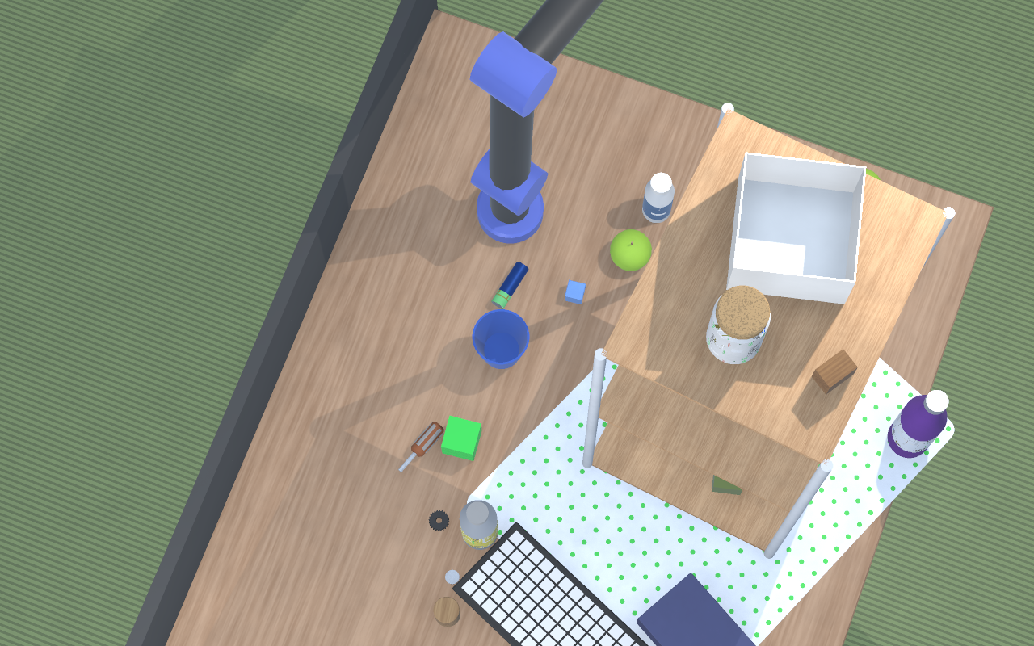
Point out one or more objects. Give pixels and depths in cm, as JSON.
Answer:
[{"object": "coin", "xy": [451, 576], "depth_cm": 308.0}, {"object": "bottle", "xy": [918, 424], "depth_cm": 296.9}]

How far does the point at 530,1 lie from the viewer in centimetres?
398.2

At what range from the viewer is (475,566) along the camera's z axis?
3.071 metres

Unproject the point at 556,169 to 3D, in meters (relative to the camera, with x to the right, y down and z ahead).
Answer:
(0.058, -0.225, 3.238)

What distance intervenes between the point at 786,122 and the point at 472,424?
1.108 metres

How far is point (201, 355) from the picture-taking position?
3814mm

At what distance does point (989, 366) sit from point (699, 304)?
1.408 m

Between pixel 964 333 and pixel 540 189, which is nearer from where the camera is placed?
pixel 540 189

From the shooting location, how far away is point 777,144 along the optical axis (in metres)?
2.582

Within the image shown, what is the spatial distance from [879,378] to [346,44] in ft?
4.249

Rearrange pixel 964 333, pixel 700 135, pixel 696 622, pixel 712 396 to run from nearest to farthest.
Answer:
1. pixel 712 396
2. pixel 696 622
3. pixel 700 135
4. pixel 964 333

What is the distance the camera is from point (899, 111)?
3.922m

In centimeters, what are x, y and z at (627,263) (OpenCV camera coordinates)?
(15.8, -8.5, 315.5)

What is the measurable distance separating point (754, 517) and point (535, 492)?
0.311 m

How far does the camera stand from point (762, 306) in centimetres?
240.6

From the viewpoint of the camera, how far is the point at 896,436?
3067 millimetres

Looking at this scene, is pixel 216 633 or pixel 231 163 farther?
pixel 231 163

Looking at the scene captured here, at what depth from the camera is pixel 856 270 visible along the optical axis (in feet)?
8.033
